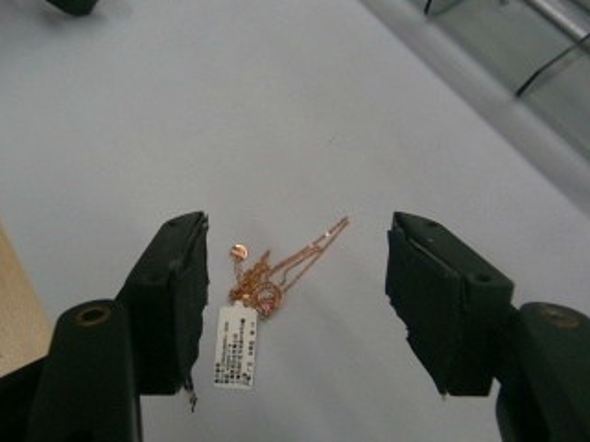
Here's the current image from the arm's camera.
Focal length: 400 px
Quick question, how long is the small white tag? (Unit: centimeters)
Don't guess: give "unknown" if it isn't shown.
3.3
